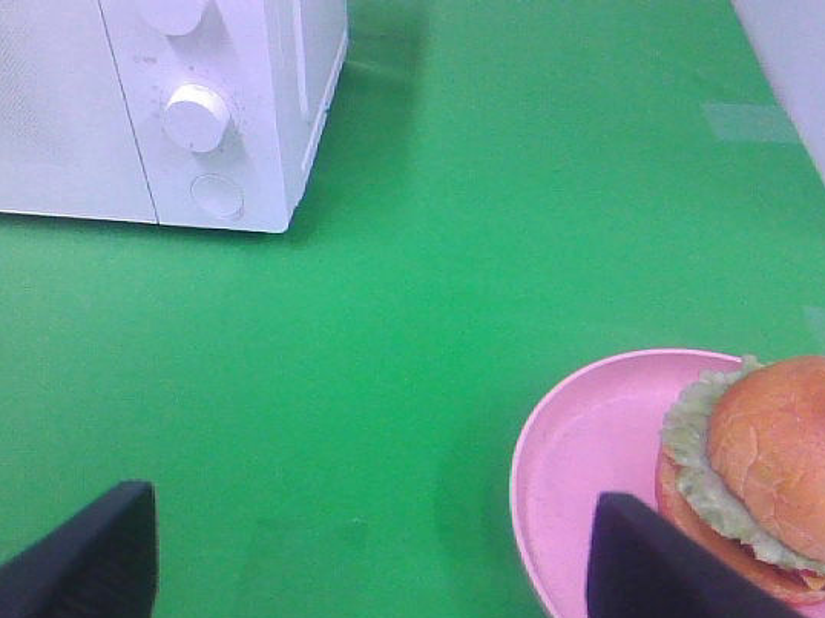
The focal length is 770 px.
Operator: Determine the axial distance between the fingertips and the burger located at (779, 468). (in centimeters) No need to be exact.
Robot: Around 19 cm to go.
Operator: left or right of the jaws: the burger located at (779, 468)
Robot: Should be right.
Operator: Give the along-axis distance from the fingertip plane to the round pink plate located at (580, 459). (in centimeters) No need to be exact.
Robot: Roughly 27 cm ahead of the tips.
